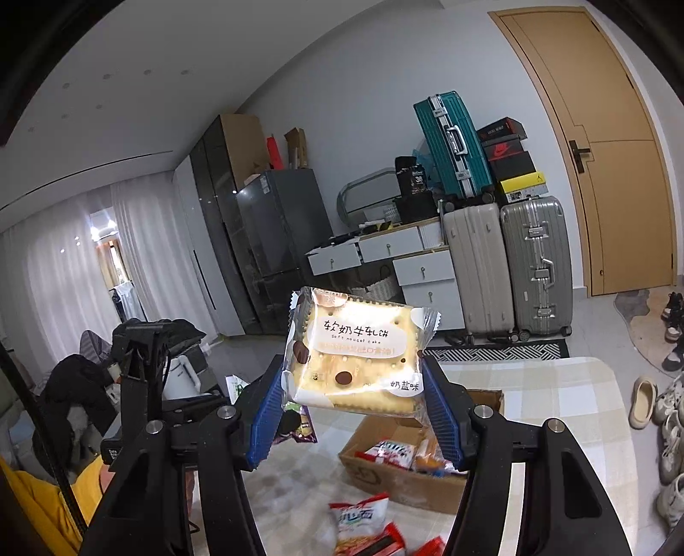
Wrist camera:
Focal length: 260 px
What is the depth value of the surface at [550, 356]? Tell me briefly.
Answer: About 1.15m from the camera.
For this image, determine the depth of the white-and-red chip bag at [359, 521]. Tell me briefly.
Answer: 0.26m from the camera.
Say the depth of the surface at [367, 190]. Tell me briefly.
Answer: 2.11m, roughly.
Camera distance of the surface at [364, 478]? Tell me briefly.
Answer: The depth is 0.34m.
